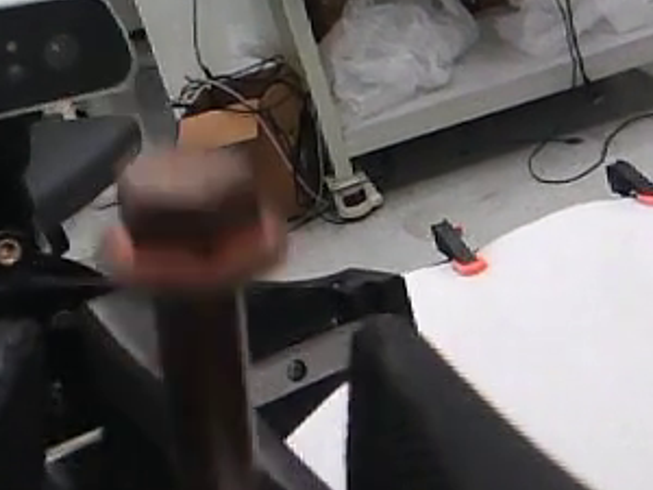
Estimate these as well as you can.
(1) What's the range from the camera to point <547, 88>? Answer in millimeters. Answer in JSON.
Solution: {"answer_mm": 2360}
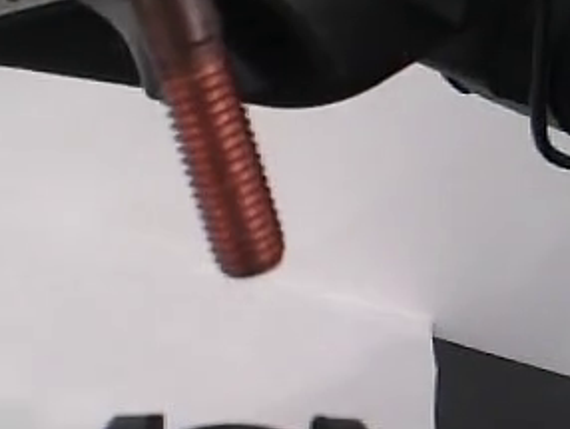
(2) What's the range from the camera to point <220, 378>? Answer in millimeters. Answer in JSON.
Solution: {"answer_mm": 597}
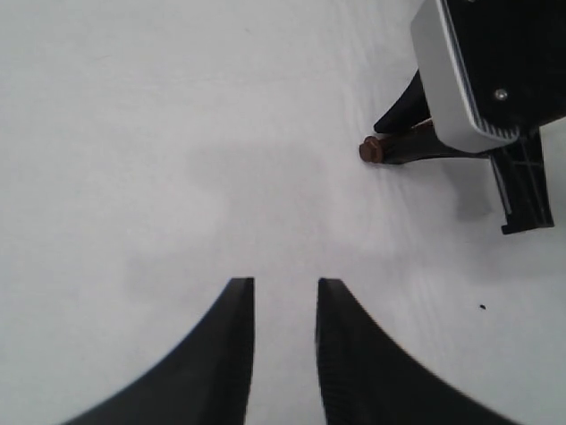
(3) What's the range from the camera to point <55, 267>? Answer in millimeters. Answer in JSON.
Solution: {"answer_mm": 285}
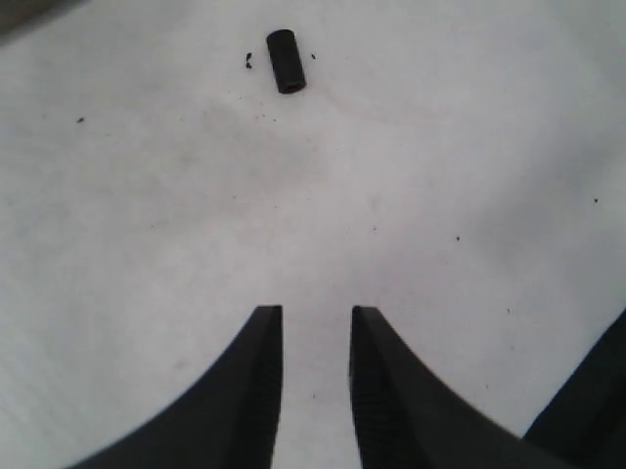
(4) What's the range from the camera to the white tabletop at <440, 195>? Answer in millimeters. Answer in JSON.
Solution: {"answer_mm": 322}
